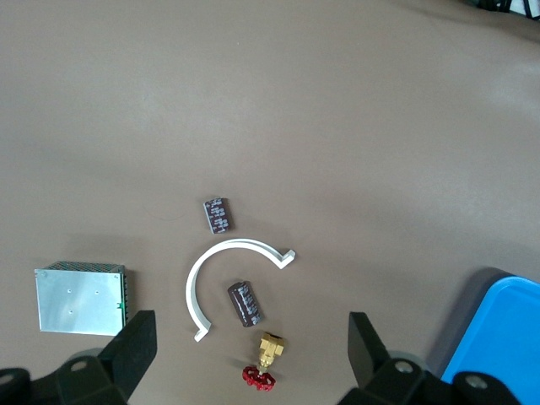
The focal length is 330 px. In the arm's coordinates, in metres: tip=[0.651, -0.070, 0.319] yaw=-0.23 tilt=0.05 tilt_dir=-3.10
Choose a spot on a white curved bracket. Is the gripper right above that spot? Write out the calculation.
White curved bracket: at (267, 251)
Where the gripper would land: (276, 225)
Offset right in the image: about -0.013 m
Offset up in the image: about -0.033 m
Image right, in the arm's axes = (cos(yaw), sin(yaw)) = (cos(-0.23), sin(-0.23)) = (0.974, -0.228)
Image up, in the arm's axes = (-sin(yaw), cos(yaw)) = (0.228, 0.974)
Move = offset right * image right + offset up * image up = -0.013 * (0.974, -0.228) + (-0.033) * (0.228, 0.974) = (-0.020, -0.029) m
New position = tip + move = (0.651, -0.070) + (-0.020, -0.029) = (0.631, -0.099) m
Length of the move = sqrt((-0.020)^2 + (-0.029)^2) = 0.035 m
Lined up (within 0.02 m)? 0.035 >= 0.02, so no
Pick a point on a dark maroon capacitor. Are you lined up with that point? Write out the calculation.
Dark maroon capacitor: at (240, 294)
Where the gripper would land: (276, 225)
Offset right in the image: about -0.052 m
Offset up in the image: about -0.096 m
Image right, in the arm's axes = (cos(yaw), sin(yaw)) = (cos(-0.23), sin(-0.23)) = (0.974, -0.228)
Image up, in the arm's axes = (-sin(yaw), cos(yaw)) = (0.228, 0.974)
Move = offset right * image right + offset up * image up = -0.052 * (0.974, -0.228) + (-0.096) * (0.228, 0.974) = (-0.073, -0.082) m
New position = tip + move = (0.651, -0.070) + (-0.073, -0.082) = (0.578, -0.152) m
Length of the move = sqrt((-0.073)^2 + (-0.082)^2) = 0.110 m
Lined up (within 0.02 m)? 0.110 >= 0.02, so no
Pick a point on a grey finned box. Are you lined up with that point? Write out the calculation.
Grey finned box: at (81, 295)
Where the gripper would land: (276, 225)
Offset right in the image: about -0.289 m
Offset up in the image: about -0.095 m
Image right, in the arm's axes = (cos(yaw), sin(yaw)) = (cos(-0.23), sin(-0.23)) = (0.974, -0.228)
Image up, in the arm's axes = (-sin(yaw), cos(yaw)) = (0.228, 0.974)
Move = offset right * image right + offset up * image up = -0.289 * (0.974, -0.228) + (-0.095) * (0.228, 0.974) = (-0.303, -0.027) m
New position = tip + move = (0.651, -0.070) + (-0.303, -0.027) = (0.348, -0.097) m
Length of the move = sqrt((-0.303)^2 + (-0.027)^2) = 0.304 m
Lined up (within 0.02 m)? 0.304 >= 0.02, so no
